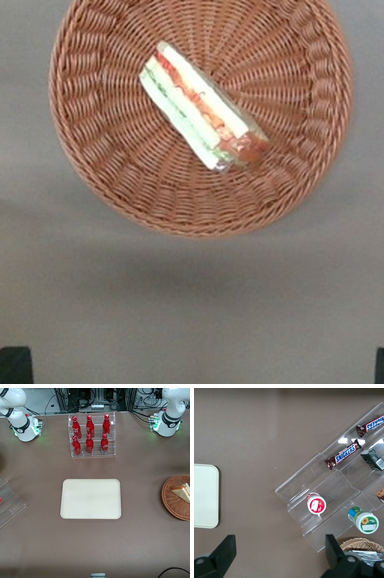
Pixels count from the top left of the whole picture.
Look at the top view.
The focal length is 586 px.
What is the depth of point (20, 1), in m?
0.600
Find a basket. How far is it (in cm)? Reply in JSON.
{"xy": [100, 125], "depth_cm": 60.6}
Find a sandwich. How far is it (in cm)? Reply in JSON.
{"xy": [203, 109], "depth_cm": 52.3}
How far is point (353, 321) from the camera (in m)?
0.672
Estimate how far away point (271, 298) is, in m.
0.667
